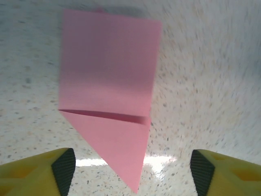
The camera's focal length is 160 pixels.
### Which one is less deep in the scene, the spot at pixel column 142, row 178 or the spot at pixel column 92, row 40?
the spot at pixel column 92, row 40

### Find the distance between the spot at pixel column 149, row 47 and the camera. In centimetres, please.
17.4 cm

### distance from the paper plane @ column 108, row 81 to the spot at pixel column 142, row 178? In centimetres, please.
12.3 cm

### camera to the paper plane @ column 108, row 81 distance pls
In centimetres, please.
16.9 cm

### depth from camera for the spot at pixel column 177, row 23
In centimetres, please.
17.7 cm

